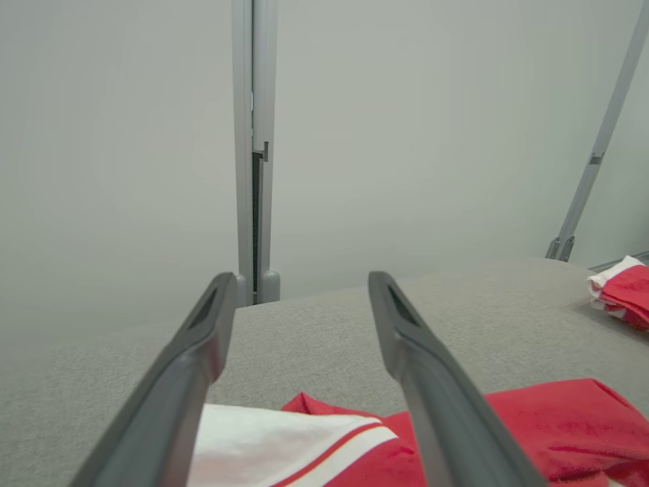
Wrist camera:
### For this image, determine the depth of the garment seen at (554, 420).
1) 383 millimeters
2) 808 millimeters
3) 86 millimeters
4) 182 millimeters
4

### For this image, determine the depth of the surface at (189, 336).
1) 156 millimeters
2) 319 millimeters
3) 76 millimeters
3

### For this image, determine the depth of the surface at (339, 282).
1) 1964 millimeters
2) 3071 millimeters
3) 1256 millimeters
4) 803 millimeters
4

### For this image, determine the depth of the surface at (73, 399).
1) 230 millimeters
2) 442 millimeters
1

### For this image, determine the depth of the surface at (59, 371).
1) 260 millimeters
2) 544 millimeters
1

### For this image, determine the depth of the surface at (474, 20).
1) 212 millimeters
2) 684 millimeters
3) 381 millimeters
2

